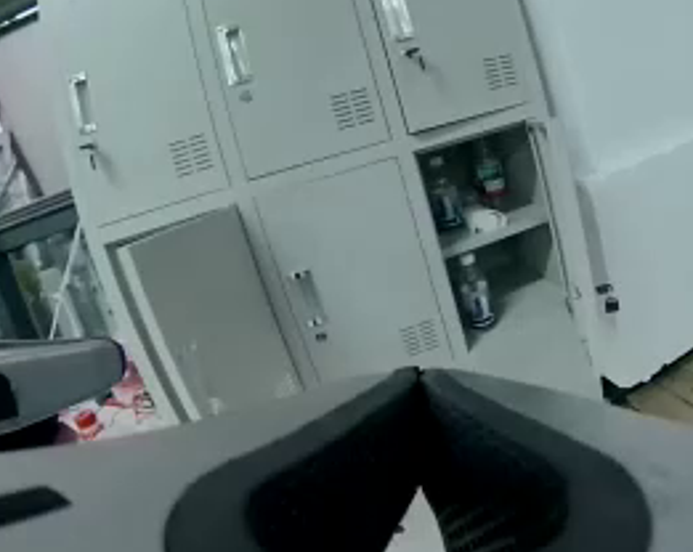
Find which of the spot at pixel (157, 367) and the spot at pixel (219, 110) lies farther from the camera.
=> The spot at pixel (157, 367).
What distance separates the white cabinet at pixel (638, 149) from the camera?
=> 26.2 in.
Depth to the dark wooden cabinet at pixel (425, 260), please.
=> This photo doesn't show any dark wooden cabinet.
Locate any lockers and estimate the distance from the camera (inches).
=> (274, 70), 25.2 in
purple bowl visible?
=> No.
